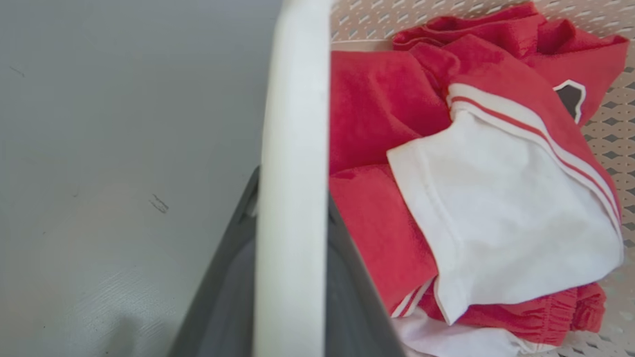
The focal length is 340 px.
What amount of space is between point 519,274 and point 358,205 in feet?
0.310

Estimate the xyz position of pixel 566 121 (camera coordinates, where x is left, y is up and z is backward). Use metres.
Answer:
(-0.123, 0.029, -0.179)

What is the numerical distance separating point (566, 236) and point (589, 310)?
0.062 meters

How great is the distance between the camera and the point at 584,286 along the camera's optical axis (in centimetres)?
20.2

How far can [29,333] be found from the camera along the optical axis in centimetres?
25.1

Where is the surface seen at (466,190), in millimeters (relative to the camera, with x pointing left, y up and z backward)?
(-65, -5, -159)

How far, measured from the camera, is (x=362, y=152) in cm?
15.9

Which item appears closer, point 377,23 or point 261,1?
point 377,23

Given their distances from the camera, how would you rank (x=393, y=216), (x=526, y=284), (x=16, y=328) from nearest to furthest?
1. (x=393, y=216)
2. (x=526, y=284)
3. (x=16, y=328)

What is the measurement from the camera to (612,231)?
185 millimetres

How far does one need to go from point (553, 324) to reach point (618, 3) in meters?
0.175

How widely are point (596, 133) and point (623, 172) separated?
3.1 centimetres

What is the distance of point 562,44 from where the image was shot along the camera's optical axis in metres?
0.194

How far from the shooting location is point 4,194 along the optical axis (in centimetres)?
26.8

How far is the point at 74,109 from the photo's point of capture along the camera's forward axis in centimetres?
25.7

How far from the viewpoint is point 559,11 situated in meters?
0.191

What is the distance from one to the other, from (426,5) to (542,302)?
0.167m

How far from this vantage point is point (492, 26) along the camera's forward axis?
0.574ft

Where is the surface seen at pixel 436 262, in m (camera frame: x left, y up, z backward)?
(-0.053, -0.038, -0.163)

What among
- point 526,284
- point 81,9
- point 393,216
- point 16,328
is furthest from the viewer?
point 81,9

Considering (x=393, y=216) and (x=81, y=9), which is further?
(x=81, y=9)

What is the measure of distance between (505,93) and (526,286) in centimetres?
9.6

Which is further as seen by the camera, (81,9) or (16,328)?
(81,9)
